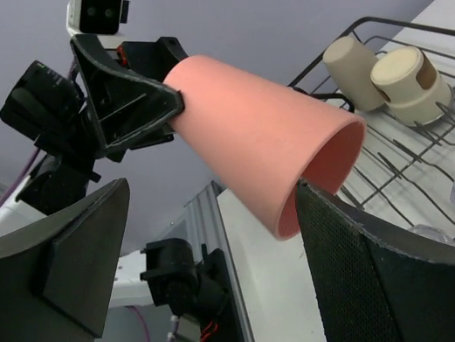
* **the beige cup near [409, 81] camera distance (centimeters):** 41.3
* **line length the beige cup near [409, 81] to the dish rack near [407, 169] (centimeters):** 12.1
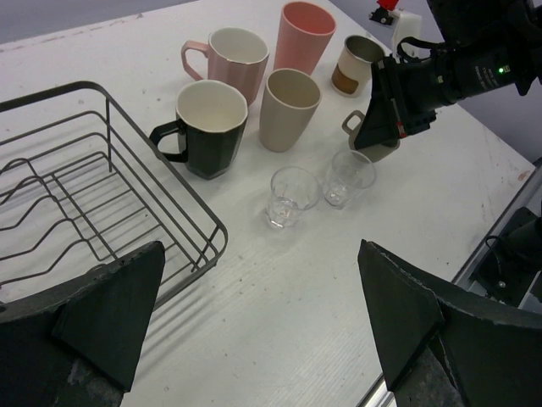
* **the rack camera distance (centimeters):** 40.5
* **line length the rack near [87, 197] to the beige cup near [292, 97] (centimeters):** 30.8
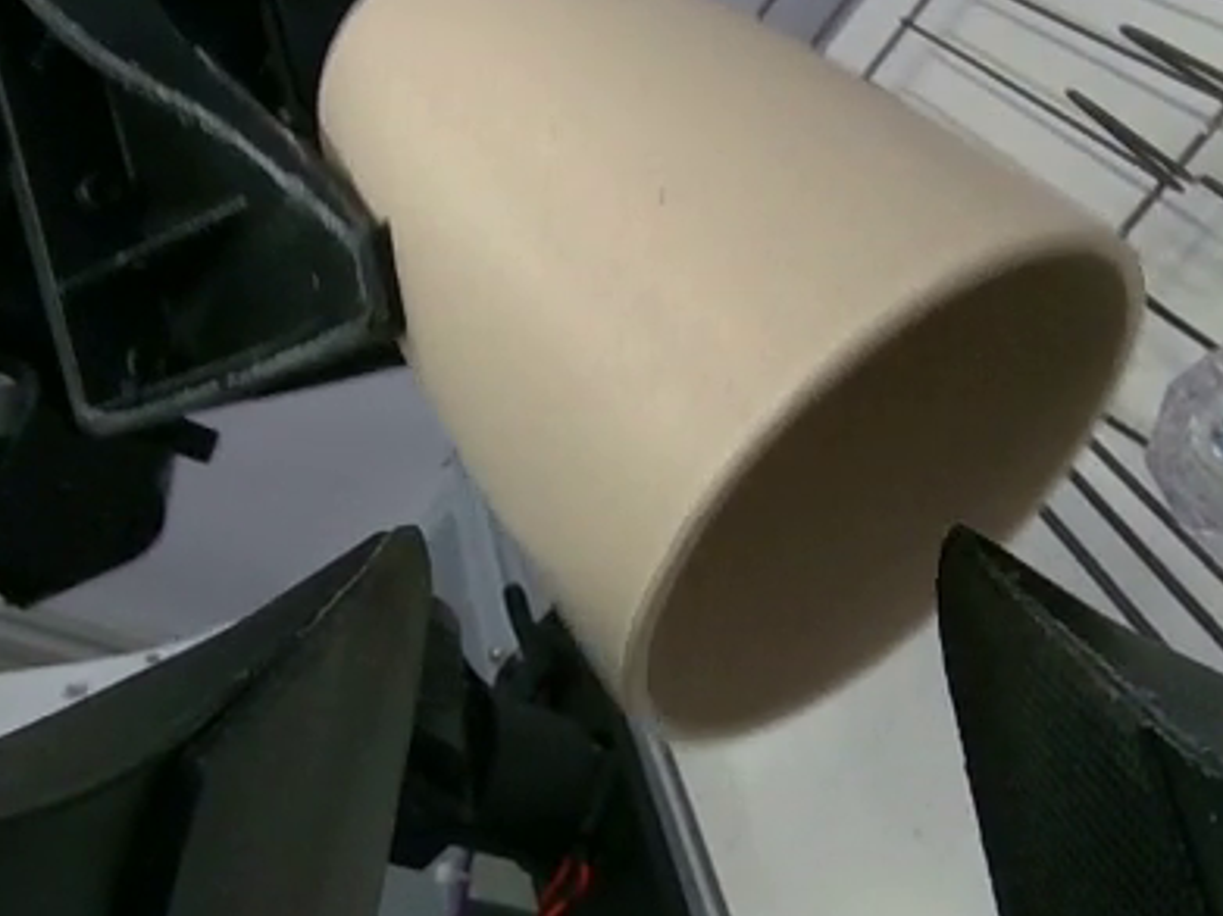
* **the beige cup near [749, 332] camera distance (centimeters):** 12.1
